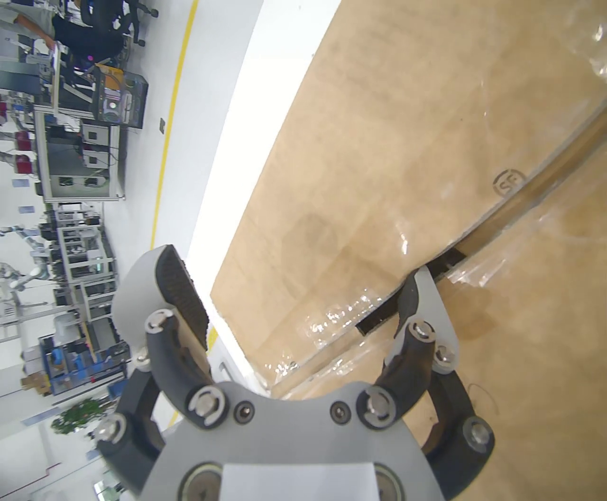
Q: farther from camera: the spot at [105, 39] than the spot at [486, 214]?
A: yes
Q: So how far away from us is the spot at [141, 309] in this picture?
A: The camera is 9 centimetres from the spot at [141, 309].
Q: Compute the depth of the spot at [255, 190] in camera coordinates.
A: Close to 17 centimetres.
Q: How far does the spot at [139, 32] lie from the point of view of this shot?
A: Its depth is about 201 centimetres.
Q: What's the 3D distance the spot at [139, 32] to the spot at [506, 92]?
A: That's roughly 328 centimetres.
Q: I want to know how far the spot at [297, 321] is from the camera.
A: 16 centimetres or so.
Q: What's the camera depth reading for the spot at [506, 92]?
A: I'd estimate 7 centimetres.
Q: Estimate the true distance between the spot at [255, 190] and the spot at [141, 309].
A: Best guess: 11 centimetres.
